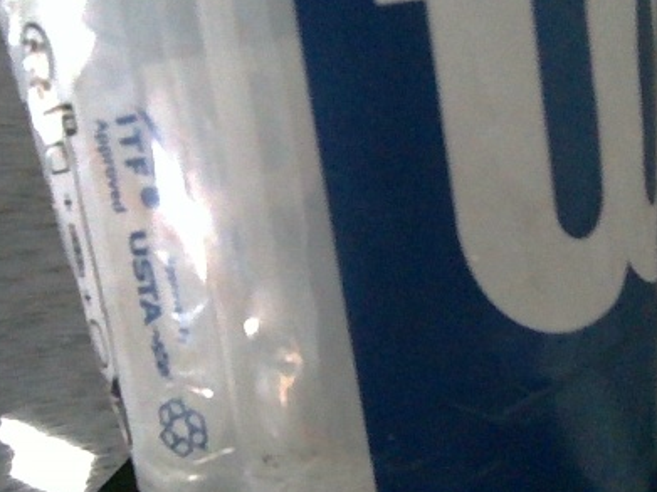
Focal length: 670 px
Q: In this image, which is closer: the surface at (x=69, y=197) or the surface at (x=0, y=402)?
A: The surface at (x=69, y=197).
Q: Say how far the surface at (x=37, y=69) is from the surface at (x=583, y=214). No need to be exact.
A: Approximately 5 cm.
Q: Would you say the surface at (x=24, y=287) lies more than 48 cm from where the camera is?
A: No.
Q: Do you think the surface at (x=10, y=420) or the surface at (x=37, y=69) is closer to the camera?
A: The surface at (x=37, y=69).
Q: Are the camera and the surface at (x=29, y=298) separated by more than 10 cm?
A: Yes.
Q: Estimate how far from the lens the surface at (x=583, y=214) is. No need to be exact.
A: Approximately 6 cm.
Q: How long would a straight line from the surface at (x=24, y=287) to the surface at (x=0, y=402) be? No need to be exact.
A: Approximately 4 cm.
